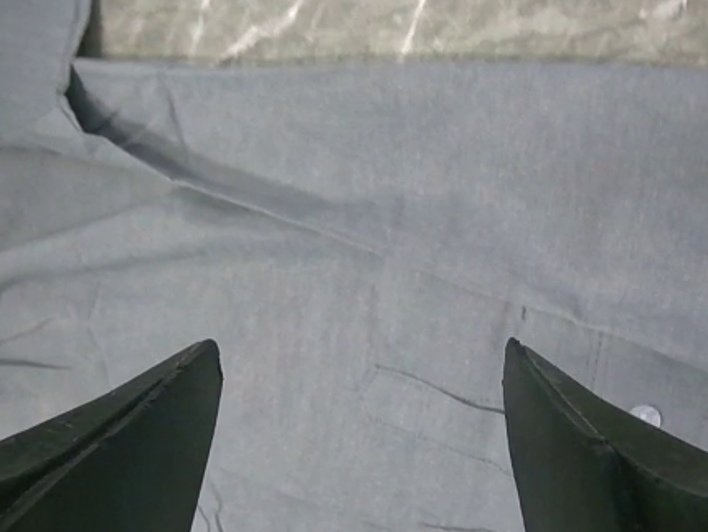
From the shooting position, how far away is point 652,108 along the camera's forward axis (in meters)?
0.236

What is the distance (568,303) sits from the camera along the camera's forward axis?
0.259 meters

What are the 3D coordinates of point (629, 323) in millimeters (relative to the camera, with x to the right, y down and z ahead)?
(108, 22, 250)

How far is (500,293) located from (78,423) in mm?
203

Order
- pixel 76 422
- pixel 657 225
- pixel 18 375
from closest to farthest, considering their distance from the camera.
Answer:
pixel 76 422, pixel 657 225, pixel 18 375

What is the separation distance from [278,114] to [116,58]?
0.109 meters

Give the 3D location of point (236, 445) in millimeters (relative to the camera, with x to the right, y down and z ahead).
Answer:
(-61, 93, 339)

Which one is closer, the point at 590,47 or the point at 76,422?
the point at 76,422

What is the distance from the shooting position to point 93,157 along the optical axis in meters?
0.350

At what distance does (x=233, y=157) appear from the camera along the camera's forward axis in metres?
0.313

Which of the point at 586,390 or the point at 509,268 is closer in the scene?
the point at 586,390

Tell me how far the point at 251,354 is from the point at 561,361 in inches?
6.00

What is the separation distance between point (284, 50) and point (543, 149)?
0.428 ft

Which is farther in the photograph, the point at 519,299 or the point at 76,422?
the point at 519,299

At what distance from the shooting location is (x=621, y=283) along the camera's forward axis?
0.816ft

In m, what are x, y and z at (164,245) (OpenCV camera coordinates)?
(-0.096, -0.010, 0.334)

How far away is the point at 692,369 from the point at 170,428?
0.675 ft

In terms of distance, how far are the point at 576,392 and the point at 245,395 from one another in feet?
0.814

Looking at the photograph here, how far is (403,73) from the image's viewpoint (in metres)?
0.273

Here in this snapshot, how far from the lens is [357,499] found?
312 mm

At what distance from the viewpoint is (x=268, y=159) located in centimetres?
30.7

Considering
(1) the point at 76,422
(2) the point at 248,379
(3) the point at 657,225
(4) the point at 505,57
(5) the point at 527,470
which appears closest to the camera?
(1) the point at 76,422

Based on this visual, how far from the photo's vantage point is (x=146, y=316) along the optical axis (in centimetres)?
35.4
